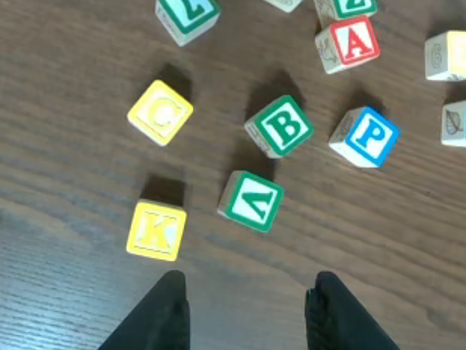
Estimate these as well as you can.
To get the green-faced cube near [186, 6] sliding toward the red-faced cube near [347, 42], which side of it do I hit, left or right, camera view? Left.
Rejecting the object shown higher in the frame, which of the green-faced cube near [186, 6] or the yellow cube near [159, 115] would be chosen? The yellow cube.
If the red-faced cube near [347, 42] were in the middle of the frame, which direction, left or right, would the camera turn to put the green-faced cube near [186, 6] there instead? Left.
